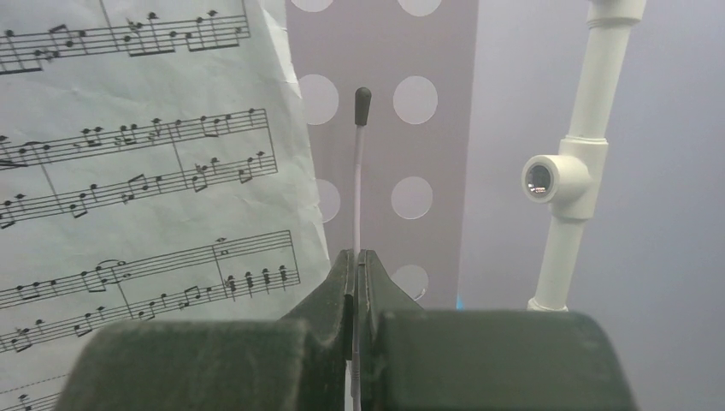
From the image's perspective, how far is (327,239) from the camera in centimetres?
17.2

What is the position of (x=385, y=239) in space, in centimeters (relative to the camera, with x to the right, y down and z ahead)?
(1.0, 1.4, 17.6)

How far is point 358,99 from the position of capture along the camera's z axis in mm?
154

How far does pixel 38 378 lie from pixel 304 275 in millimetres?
109

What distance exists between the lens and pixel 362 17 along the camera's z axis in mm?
149

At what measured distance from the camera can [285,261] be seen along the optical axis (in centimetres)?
16.7

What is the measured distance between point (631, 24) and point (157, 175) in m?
0.310

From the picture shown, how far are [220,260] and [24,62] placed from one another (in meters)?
0.096

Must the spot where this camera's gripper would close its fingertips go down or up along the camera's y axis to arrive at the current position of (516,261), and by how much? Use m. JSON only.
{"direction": "down", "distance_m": 0.046}

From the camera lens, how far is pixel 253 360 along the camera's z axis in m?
0.032

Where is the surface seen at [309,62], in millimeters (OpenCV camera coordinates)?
(-22, -59, 150)

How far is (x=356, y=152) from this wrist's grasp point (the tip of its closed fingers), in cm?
4.5

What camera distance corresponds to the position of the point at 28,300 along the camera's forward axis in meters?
0.138

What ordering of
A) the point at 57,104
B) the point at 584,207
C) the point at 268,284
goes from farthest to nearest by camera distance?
the point at 584,207, the point at 268,284, the point at 57,104

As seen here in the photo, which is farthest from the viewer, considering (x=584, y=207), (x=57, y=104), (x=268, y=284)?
(x=584, y=207)

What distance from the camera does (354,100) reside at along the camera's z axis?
157 millimetres

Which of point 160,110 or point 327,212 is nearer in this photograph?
point 160,110

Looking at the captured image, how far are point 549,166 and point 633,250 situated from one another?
0.648 feet

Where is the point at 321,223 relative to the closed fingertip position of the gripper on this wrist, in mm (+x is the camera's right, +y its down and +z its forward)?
(-17, -13, 16)

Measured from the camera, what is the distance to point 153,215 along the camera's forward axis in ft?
0.482

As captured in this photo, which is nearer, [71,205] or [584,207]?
[71,205]

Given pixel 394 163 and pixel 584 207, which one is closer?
pixel 394 163

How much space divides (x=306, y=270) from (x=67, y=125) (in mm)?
106

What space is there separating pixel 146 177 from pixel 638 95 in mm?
450

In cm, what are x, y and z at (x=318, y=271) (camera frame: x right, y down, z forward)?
(-2.0, 2.9, 17.0)

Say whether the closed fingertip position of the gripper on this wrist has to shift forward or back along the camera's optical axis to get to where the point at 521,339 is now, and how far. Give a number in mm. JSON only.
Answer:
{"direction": "back", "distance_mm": 117}

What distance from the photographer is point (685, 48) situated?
0.347 meters
